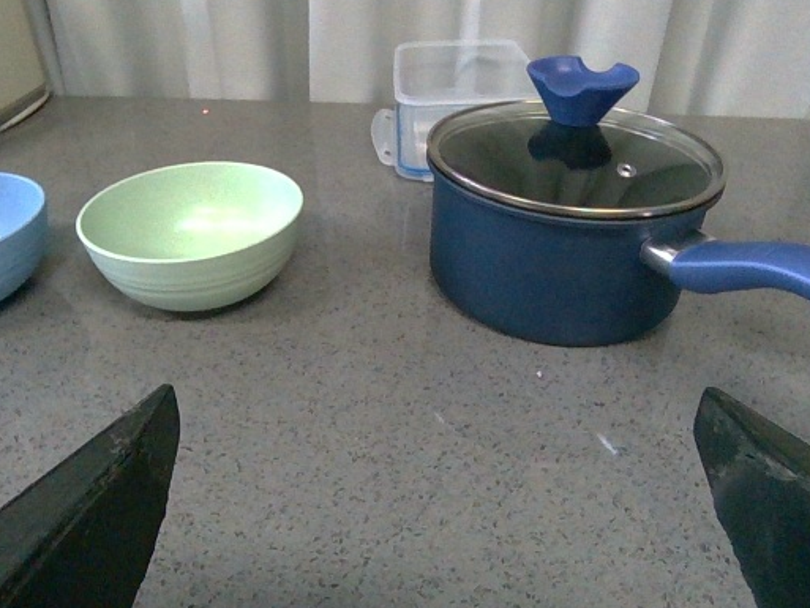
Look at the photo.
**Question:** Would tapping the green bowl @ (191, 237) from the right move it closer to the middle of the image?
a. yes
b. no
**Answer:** b

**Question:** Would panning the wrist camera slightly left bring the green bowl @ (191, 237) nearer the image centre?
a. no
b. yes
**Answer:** b

